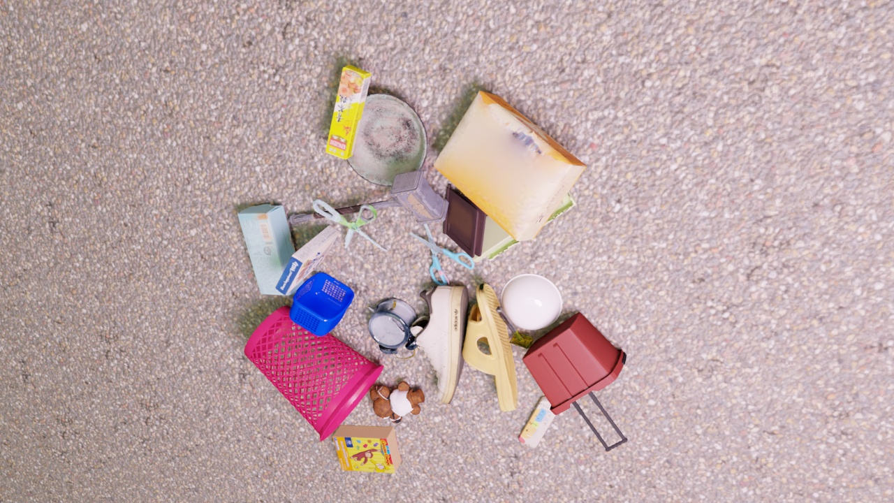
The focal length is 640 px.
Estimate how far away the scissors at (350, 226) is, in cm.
114.3
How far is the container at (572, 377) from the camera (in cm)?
110.6
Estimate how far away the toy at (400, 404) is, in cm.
128.9
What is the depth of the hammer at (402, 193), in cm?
113.8
